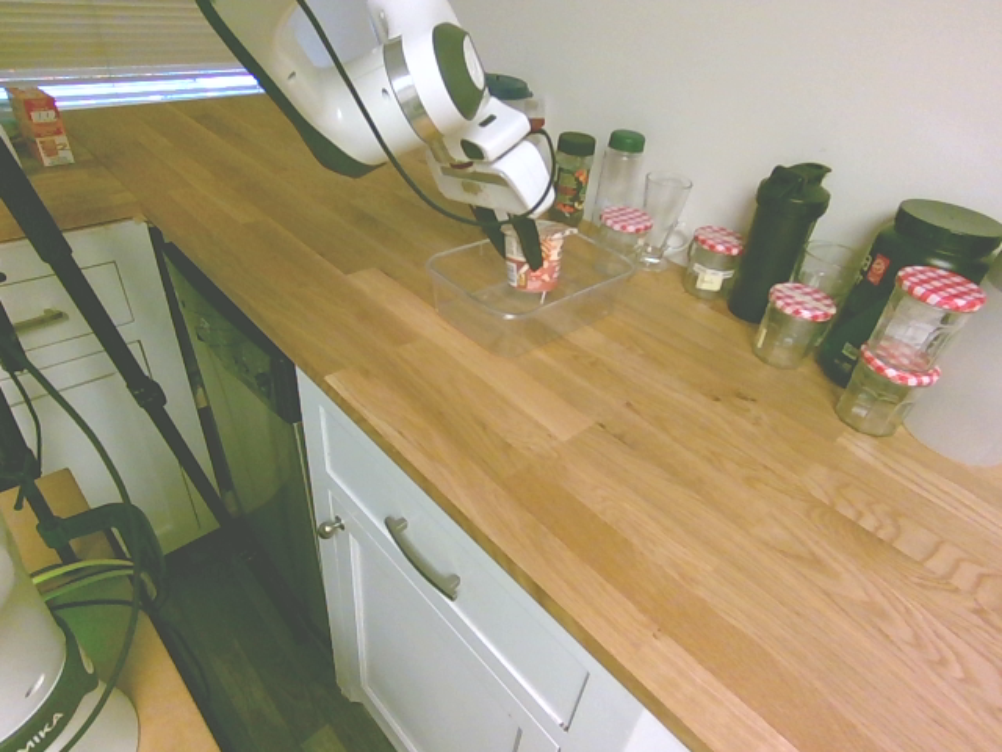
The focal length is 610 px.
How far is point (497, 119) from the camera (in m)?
0.65
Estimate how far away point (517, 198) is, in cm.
68.1
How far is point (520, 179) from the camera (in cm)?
65.3
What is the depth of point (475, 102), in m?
0.57
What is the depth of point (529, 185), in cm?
66.0
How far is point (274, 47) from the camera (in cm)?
46.2
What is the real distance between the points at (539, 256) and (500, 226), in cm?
7.0
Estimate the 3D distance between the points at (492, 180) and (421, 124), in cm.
14.5
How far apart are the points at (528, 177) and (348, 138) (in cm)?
19.2
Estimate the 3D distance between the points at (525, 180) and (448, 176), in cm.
15.3
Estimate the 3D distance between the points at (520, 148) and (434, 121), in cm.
11.8
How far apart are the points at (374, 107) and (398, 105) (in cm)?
2.2
